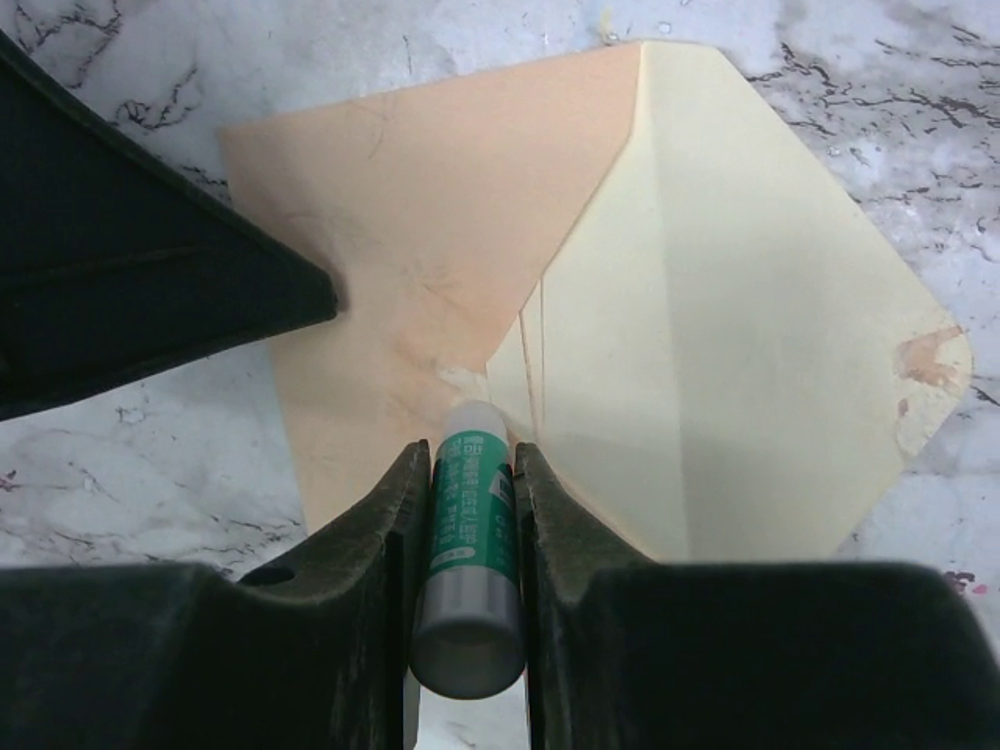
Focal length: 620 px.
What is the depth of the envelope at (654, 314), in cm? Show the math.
Physical span ≈ 16.9 cm
Edge pixels: (278, 393), (903, 262)
Apparent span = √((903 − 278)² + (393 − 262)²) = 639 px
Depth = focal length × physical span ÷ apparent span = 620 × 16.9 ÷ 639 = 16.4 cm
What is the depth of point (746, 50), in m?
0.141
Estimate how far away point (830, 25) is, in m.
0.138
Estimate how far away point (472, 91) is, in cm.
15.1
